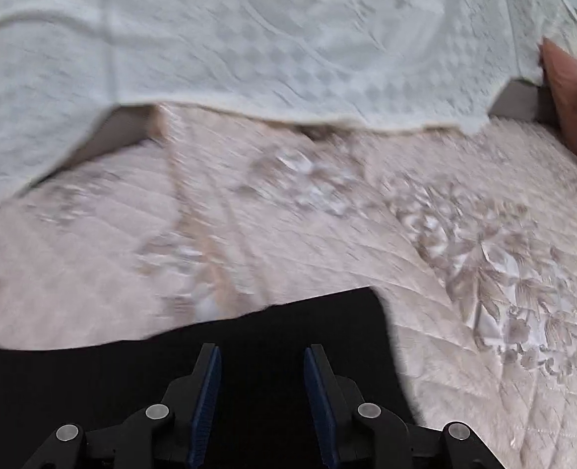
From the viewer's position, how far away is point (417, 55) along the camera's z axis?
44.1 cm

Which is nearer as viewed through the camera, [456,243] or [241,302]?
[241,302]

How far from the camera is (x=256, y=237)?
23.0cm

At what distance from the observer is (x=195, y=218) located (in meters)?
0.252

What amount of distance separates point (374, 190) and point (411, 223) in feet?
0.154

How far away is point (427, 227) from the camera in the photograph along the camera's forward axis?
0.271 m

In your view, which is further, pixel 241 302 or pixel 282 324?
pixel 241 302

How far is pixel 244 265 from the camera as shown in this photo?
20.7 centimetres

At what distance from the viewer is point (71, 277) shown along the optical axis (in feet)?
0.685

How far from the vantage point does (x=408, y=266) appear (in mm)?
207

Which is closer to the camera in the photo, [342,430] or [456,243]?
[342,430]

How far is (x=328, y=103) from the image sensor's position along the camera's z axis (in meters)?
0.429

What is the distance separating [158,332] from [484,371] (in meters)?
0.209

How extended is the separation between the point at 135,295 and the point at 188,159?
0.186 metres

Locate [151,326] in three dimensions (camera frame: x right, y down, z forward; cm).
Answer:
(-8.7, 5.7, 17.4)

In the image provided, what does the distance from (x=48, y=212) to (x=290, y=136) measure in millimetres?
321

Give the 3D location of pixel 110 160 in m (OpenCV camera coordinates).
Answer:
(-0.250, -0.114, 0.377)

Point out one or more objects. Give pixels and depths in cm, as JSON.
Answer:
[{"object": "pants", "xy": [64, 390], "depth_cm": 12.0}]
